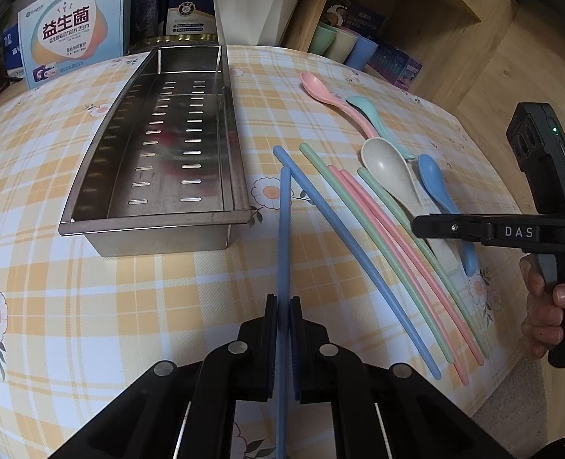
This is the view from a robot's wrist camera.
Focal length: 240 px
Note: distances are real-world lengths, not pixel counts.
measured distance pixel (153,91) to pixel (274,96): 5.8 inches.
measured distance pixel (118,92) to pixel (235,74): 6.3 inches.
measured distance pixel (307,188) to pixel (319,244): 1.9 inches.
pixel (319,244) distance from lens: 6.3 inches.
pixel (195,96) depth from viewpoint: 8.9 inches.
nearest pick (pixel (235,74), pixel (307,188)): Pixel (307,188).
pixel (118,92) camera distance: 8.2 inches.
